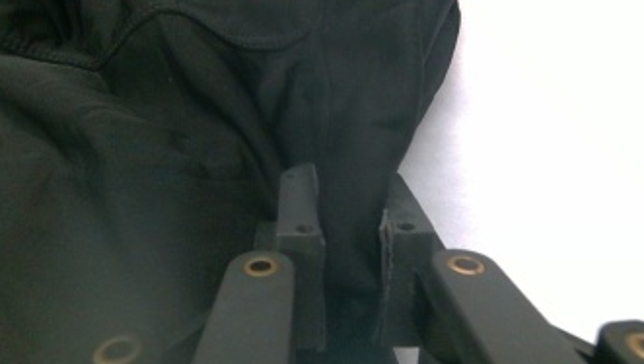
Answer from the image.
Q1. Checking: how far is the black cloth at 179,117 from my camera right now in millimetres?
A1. 159

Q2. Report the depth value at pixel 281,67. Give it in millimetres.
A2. 145

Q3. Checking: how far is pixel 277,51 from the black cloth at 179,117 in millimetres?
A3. 45

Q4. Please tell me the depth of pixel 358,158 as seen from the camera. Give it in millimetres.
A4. 103

